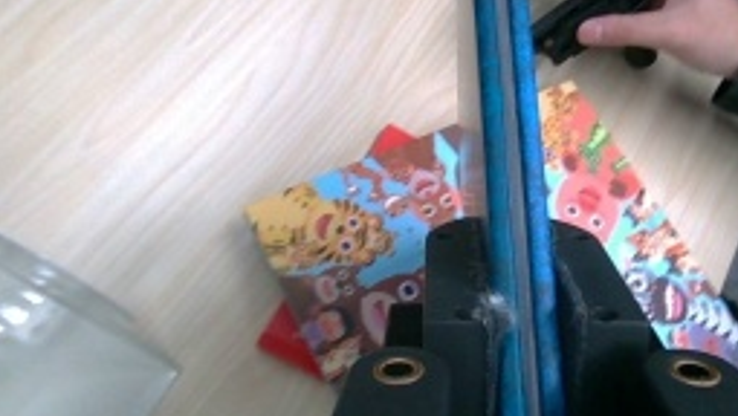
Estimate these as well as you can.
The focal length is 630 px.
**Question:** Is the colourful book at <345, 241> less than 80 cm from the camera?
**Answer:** Yes.

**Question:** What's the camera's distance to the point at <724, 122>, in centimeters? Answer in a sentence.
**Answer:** The camera is separated from the point at <724, 122> by 49.8 cm.

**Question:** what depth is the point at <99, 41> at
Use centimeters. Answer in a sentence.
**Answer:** From the viewpoint of this photo, the point at <99, 41> is 45.0 cm away.

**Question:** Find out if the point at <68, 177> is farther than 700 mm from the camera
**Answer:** No.

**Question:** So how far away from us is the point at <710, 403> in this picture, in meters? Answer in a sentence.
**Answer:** Relative to the camera, the point at <710, 403> sits at a depth of 0.061 m.

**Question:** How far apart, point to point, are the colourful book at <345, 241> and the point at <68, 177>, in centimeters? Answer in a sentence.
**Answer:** A string stretched from the colourful book at <345, 241> to the point at <68, 177> would measure 17.6 cm.

